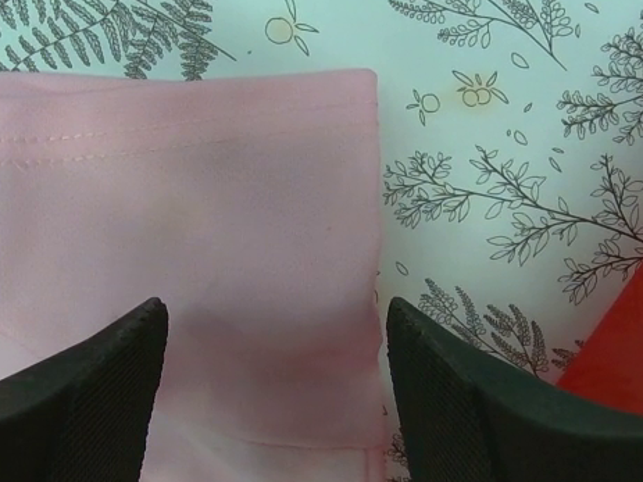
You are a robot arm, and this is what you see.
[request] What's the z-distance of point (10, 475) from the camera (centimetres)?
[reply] 6.2 centimeters
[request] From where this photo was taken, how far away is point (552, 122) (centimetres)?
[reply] 17.7 centimeters
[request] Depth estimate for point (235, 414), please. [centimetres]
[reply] 17.7 centimeters
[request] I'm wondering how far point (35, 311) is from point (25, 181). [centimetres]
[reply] 4.2 centimeters
